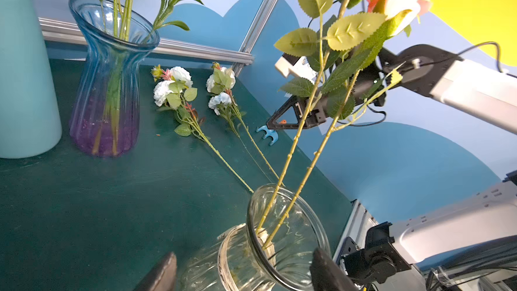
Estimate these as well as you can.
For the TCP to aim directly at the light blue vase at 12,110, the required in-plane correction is 28 centimetres left and 1 centimetre up.
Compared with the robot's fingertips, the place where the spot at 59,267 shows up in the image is lower.
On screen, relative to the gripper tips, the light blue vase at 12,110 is higher.
